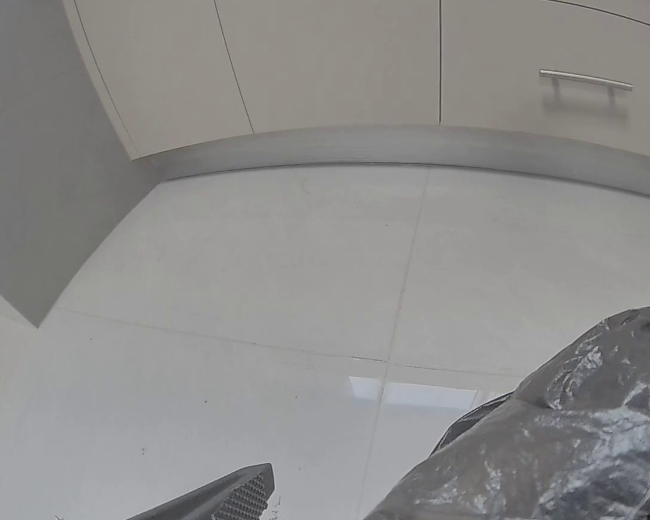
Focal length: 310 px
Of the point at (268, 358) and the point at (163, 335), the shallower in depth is the point at (268, 358).
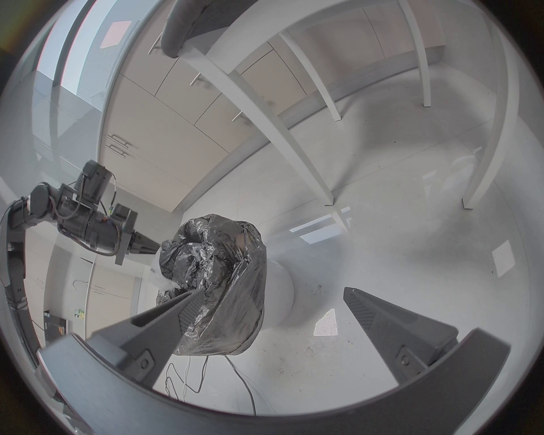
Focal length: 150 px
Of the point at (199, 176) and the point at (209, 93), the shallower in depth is the point at (209, 93).
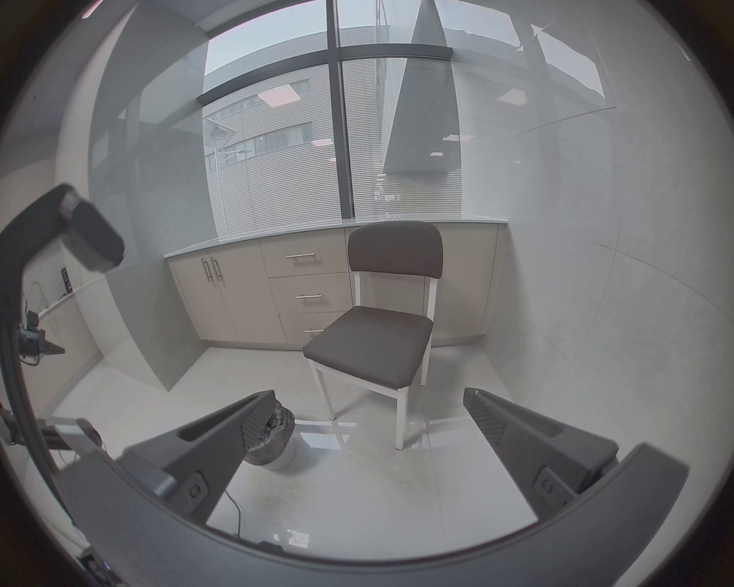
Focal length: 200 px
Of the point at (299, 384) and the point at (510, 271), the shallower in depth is the point at (510, 271).
